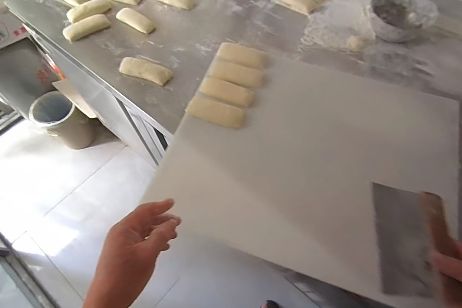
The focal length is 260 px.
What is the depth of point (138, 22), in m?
0.70
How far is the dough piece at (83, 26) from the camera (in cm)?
71.3
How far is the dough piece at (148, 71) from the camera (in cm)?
64.6
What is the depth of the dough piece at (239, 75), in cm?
62.7
